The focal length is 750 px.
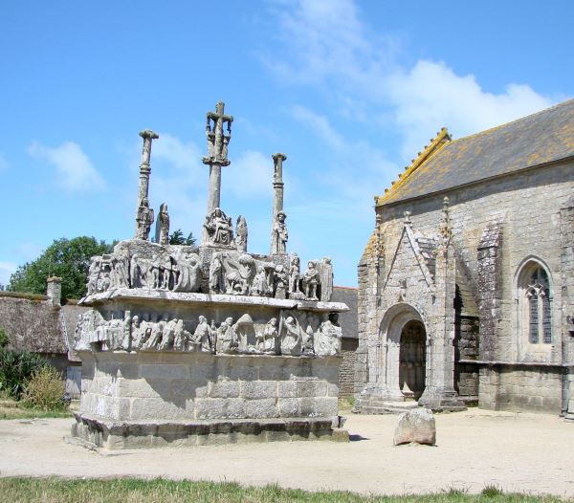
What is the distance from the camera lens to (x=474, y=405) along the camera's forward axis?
2095 centimetres

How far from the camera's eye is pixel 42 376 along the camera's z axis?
1809 centimetres

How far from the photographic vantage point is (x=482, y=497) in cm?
692

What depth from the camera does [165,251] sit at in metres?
10.7

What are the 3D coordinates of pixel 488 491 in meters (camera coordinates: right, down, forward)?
(1.92, 2.29, 7.16)

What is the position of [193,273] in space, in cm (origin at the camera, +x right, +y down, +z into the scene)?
(-129, 30, 1040)

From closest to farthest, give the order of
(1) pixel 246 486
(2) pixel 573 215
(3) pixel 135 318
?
(1) pixel 246 486
(3) pixel 135 318
(2) pixel 573 215

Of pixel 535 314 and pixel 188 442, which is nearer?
pixel 188 442

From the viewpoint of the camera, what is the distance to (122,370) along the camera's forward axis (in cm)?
987

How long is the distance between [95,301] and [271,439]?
321 centimetres

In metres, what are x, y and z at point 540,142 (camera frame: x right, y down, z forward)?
(7.43, -3.20, 21.92)

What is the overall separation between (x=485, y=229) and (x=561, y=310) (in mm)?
3627

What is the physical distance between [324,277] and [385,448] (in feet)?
8.93

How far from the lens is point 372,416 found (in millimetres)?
19797

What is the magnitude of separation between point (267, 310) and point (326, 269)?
1.28m

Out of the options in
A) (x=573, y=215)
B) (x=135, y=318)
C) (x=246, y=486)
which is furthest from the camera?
(x=573, y=215)

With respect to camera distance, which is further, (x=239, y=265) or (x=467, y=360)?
(x=467, y=360)

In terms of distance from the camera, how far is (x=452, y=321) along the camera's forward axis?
20.5m

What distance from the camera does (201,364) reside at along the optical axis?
1044cm

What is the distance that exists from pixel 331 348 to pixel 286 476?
348 centimetres

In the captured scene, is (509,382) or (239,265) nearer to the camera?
(239,265)

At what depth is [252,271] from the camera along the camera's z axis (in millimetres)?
11070

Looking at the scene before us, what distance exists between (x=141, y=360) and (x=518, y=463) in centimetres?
512
